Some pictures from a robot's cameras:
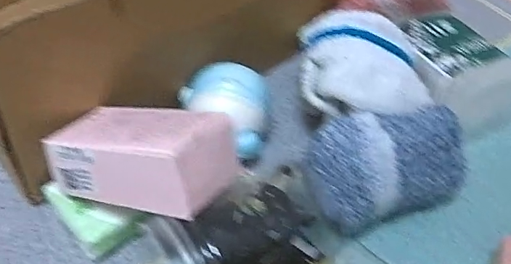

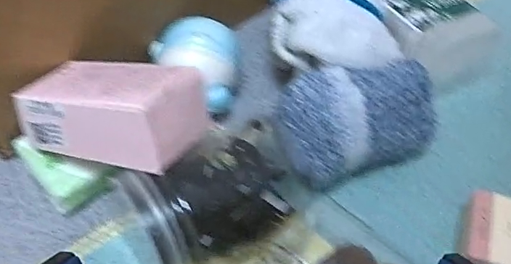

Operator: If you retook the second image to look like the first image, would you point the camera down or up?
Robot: up
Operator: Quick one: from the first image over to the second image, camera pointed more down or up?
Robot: down
